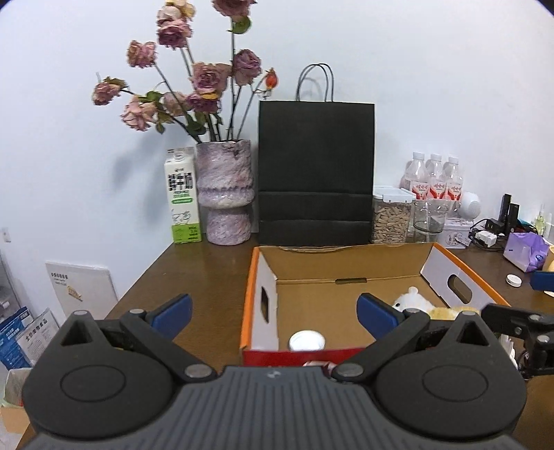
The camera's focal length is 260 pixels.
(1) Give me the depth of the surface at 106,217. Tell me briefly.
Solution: About 72.5 cm.
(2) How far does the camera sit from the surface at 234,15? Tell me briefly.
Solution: Approximately 30.4 cm.
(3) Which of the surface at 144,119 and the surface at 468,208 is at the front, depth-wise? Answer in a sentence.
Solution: The nearer one is the surface at 144,119.
